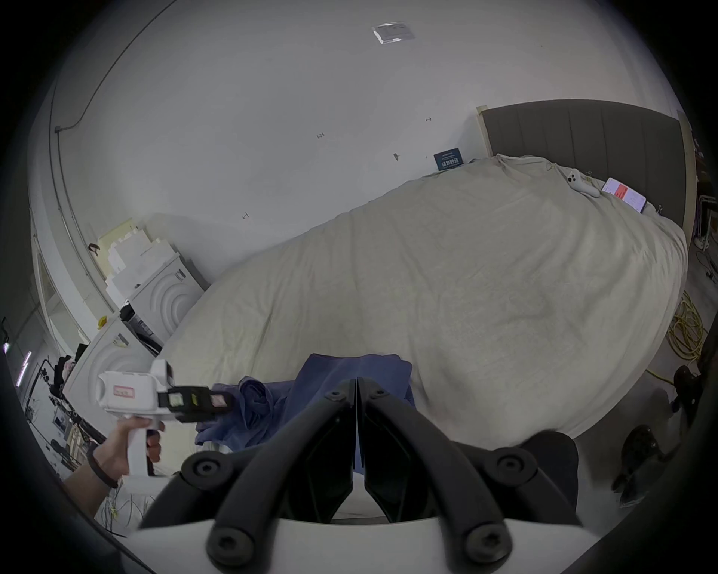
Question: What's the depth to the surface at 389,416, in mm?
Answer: ~68 mm.

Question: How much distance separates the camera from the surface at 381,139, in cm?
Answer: ~101 cm.

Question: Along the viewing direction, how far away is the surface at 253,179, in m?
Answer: ~1.07 m.

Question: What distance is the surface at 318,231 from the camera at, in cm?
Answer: ~103 cm.

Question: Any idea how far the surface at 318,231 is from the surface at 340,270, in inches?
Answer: ~21 in.

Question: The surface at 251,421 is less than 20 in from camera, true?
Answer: Yes.

